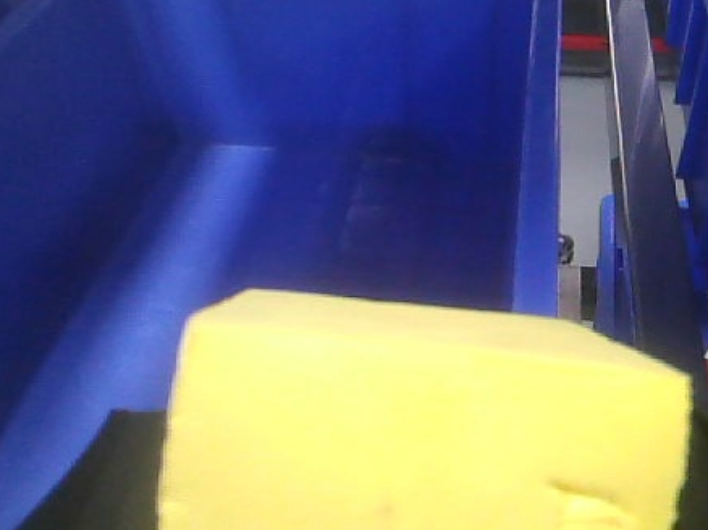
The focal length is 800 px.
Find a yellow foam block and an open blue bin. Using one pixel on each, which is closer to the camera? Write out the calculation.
Yellow foam block: at (425, 480), depth ≈ 7.7 cm
Open blue bin: at (361, 126), depth ≈ 65.7 cm
Compare the depths: 7.7 < 65.7
Answer: yellow foam block
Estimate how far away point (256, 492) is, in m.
0.077
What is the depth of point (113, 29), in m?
0.611
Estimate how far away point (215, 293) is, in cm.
55.9
